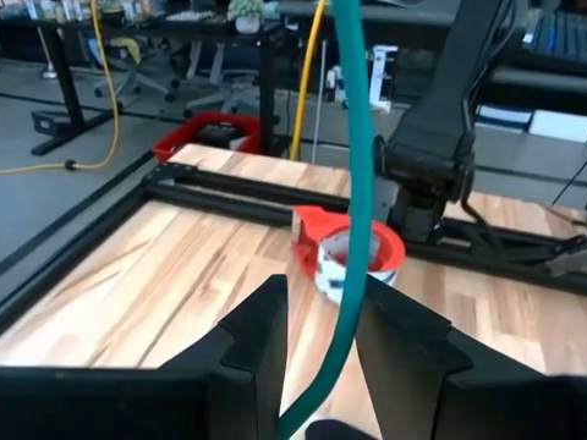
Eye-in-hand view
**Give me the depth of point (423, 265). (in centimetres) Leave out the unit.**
46.8

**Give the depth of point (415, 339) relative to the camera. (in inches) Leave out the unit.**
2.6

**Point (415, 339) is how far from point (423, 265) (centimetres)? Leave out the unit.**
42.3

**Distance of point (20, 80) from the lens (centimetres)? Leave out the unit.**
356.3

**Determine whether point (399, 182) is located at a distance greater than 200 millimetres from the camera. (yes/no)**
Yes

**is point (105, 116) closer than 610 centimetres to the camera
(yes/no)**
Yes

